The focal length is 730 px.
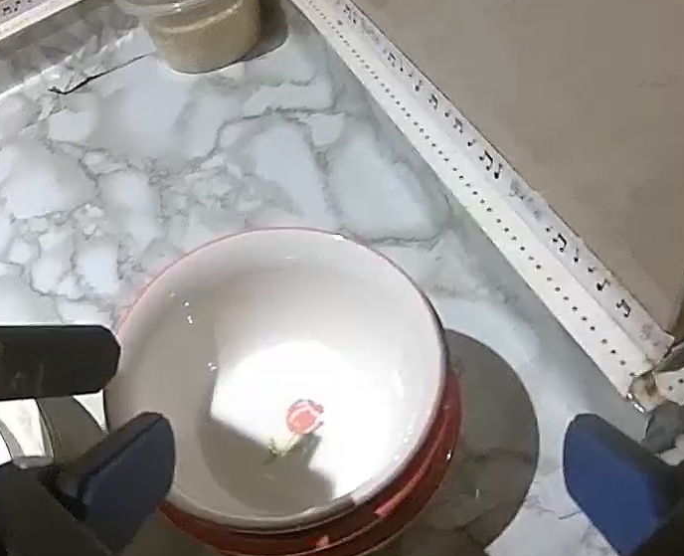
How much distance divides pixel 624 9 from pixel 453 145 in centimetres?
16.5

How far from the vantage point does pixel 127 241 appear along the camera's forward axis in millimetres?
434

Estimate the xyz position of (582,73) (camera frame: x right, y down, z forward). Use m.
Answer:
(0.077, -0.066, 0.225)

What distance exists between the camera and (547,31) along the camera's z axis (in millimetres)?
231

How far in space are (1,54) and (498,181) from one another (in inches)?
16.76

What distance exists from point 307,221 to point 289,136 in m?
0.075

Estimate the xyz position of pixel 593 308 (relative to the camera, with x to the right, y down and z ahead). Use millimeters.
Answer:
(100, 13, 284)

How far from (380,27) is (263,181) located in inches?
4.60

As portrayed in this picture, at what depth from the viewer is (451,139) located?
35.1 centimetres

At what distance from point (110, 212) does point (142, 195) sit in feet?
0.075

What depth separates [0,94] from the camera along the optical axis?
558 mm

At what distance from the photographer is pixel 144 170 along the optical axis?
470 mm

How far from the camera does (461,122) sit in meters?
0.348

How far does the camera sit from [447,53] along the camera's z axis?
322 mm

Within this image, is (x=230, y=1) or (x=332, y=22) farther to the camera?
(x=230, y=1)

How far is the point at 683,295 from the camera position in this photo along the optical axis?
23.1 cm

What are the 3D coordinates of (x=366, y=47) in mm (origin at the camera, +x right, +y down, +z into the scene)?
(13, -132, 411)

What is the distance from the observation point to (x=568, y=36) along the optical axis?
221mm

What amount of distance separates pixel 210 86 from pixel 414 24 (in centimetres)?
21.5
